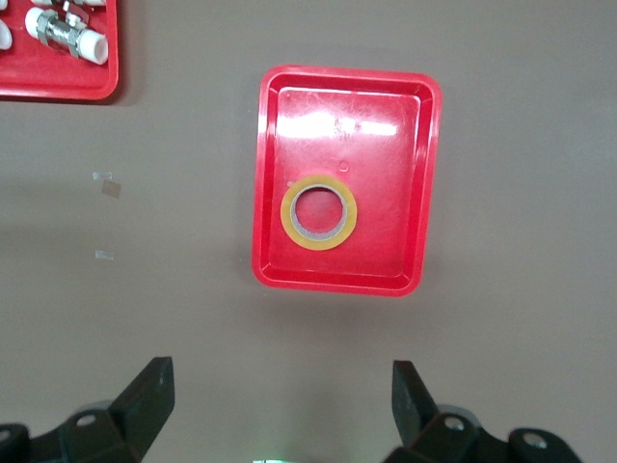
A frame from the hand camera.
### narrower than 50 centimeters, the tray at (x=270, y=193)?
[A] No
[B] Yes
B

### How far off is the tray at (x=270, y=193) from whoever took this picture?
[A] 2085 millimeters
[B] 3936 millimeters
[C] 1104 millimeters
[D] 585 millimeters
D

